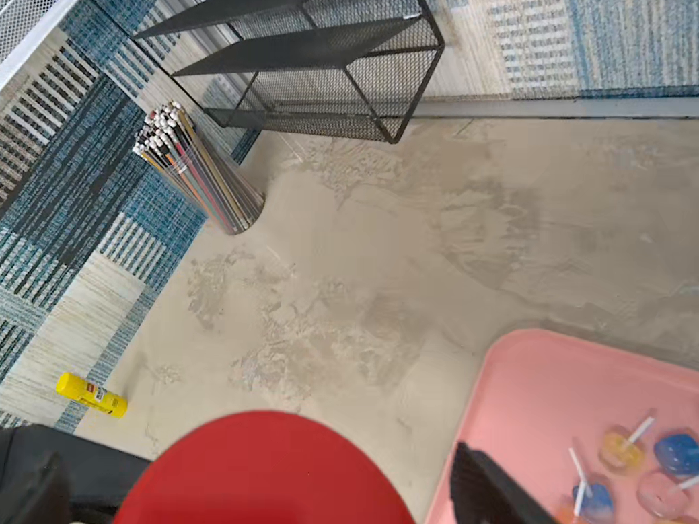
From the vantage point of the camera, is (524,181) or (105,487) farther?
(524,181)

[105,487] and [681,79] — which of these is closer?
[105,487]

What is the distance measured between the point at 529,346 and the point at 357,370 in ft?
0.491

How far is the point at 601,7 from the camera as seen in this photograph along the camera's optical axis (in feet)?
1.419

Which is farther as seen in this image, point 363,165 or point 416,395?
point 363,165

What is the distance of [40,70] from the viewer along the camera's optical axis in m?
0.540

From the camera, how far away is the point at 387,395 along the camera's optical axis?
43.3 centimetres

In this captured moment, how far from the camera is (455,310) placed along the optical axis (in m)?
0.445

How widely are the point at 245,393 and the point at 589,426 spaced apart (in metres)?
0.318

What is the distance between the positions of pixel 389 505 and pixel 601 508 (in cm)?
29.7

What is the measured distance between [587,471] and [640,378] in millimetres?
70

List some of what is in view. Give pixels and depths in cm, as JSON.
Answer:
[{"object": "yellow glue stick", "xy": [90, 394], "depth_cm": 54.9}]

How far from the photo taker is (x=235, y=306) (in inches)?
22.92

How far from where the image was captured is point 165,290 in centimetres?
67.5

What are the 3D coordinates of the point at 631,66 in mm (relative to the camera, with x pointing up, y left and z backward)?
(172, -255, -469)

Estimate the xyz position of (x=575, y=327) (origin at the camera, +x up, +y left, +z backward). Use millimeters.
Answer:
(-45, -168, -395)

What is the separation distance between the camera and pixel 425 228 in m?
0.504

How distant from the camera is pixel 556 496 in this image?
345mm
